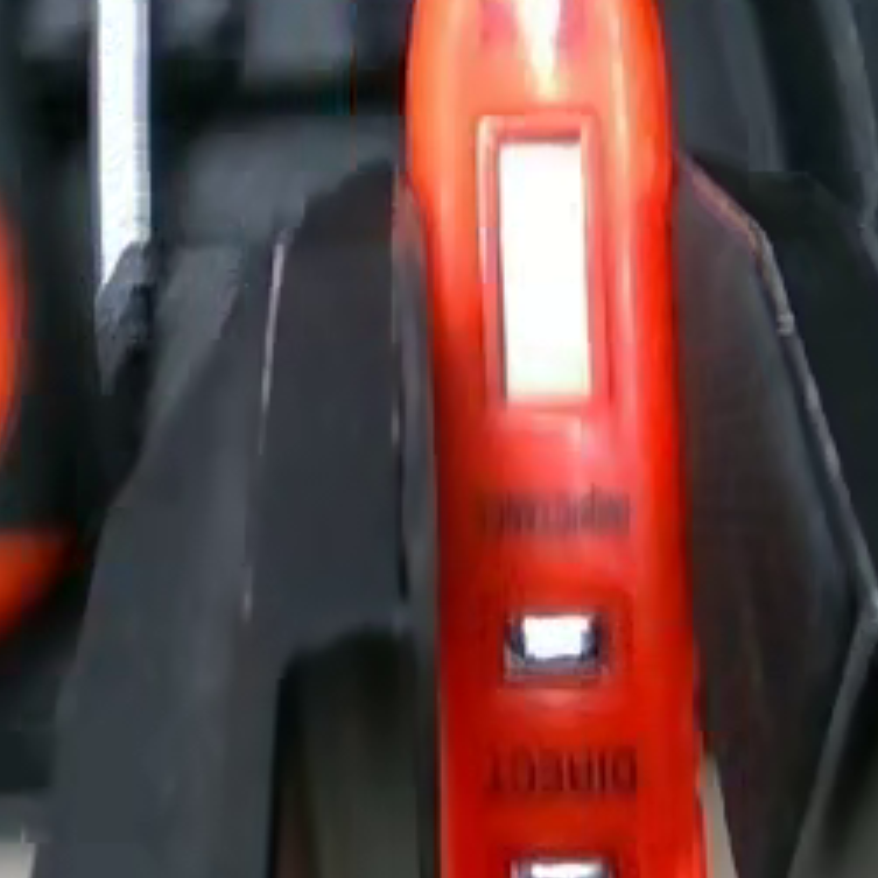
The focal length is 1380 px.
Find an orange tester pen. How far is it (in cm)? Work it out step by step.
Pixel: (575, 876)
Edges: (423, 232), (664, 226)
Size in pixels = sqrt((664 - 423)^2 + (232 - 226)^2) = 241 px
Actual size ≈ 1.5 cm
Distance = focal length * actual size / size in pixels = 1380 * 1.5 / 241 = 8.6 cm
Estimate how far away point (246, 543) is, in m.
0.06
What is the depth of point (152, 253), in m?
0.16
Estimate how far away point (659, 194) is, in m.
0.09
